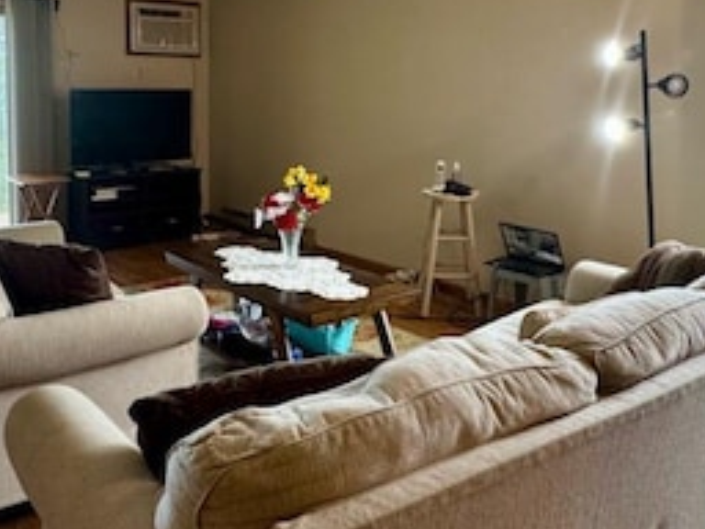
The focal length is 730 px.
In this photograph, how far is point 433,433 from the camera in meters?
1.15

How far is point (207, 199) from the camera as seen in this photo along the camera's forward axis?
22.2 feet

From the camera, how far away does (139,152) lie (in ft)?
19.6

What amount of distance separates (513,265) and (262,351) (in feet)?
4.68

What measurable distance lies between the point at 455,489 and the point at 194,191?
534 cm

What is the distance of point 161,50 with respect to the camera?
6.13 metres

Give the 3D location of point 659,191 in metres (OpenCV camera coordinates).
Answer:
(1.51, -0.40, 3.71)

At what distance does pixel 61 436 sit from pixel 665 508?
1.20 meters

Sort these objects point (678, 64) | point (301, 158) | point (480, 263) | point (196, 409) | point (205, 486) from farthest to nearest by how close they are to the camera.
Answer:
point (301, 158) → point (480, 263) → point (678, 64) → point (196, 409) → point (205, 486)

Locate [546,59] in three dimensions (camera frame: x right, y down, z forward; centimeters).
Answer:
(107, -117, 400)

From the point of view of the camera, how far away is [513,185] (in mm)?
4324

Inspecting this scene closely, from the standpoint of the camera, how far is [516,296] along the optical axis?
13.9 feet

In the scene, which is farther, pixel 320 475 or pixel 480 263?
pixel 480 263

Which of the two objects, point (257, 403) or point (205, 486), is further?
point (257, 403)

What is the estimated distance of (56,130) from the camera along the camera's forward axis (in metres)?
5.59

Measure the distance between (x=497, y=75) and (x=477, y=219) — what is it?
885 mm

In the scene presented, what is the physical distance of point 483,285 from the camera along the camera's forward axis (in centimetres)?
451

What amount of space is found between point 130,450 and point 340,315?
1.41 metres

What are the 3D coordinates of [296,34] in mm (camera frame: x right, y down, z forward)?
(-466, -1858, 5546)

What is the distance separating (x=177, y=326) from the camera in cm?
229

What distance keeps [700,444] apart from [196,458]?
3.62ft

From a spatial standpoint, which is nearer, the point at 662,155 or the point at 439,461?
the point at 439,461

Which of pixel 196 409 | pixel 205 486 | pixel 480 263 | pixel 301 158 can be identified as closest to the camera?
pixel 205 486
